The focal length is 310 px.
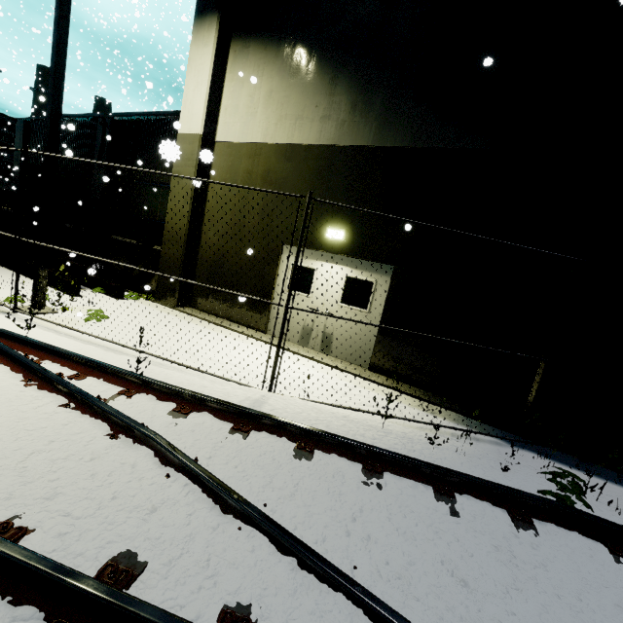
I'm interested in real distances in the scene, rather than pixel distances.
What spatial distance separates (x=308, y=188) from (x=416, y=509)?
7.06 m

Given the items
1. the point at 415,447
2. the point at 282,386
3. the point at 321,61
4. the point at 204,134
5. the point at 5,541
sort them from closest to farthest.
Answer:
the point at 5,541, the point at 415,447, the point at 282,386, the point at 321,61, the point at 204,134

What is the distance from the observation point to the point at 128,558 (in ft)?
6.16

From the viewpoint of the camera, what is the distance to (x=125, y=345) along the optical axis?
17.9 feet

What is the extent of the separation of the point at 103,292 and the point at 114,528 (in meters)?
9.12

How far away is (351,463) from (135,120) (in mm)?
15936

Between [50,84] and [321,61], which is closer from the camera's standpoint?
[50,84]

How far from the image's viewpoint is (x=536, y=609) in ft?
6.91

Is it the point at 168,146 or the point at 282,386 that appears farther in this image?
the point at 282,386

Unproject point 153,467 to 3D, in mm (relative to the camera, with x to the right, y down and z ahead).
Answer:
(-1355, 1338, 2668)

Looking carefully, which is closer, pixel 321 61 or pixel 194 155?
pixel 321 61

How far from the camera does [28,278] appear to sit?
368 inches

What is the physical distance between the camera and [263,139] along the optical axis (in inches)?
329

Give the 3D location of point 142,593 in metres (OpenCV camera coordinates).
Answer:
(-0.93, 1.54, 1.71)

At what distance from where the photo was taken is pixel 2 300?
687cm

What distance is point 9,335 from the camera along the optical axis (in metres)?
4.32

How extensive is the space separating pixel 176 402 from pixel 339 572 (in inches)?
101

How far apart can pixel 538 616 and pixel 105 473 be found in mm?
3270

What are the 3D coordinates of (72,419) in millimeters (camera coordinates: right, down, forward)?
(-2354, 1060, 3068)

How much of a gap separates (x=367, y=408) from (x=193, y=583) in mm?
3918

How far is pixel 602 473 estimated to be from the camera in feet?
15.8

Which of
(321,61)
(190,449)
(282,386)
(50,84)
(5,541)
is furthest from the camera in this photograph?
(321,61)

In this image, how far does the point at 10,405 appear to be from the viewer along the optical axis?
3123mm
